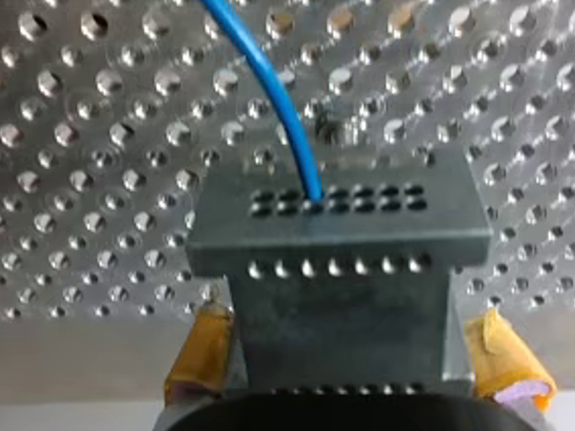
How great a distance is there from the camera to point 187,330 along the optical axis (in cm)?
29.5

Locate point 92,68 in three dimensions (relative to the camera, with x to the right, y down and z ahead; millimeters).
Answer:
(-66, -50, 220)

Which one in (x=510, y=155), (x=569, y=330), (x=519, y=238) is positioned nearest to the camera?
(x=510, y=155)

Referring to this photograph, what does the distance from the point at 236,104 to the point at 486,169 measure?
0.099 metres

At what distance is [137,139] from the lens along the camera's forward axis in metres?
0.235

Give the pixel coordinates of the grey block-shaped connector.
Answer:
[338,234]

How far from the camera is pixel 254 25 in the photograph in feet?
0.681

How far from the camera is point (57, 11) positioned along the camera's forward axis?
20.9cm

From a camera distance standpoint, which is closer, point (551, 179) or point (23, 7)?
point (23, 7)

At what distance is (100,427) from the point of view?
0.347m

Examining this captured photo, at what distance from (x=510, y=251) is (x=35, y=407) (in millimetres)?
258

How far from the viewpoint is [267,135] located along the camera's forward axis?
0.759 feet

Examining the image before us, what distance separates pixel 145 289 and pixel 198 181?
65 millimetres

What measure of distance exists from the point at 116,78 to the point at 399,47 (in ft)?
0.321

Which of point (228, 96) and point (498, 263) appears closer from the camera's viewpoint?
point (228, 96)

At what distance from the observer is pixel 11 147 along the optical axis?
0.785 feet

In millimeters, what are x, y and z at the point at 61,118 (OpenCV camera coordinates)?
(-81, -34, 231)

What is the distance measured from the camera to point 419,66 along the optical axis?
0.212 meters
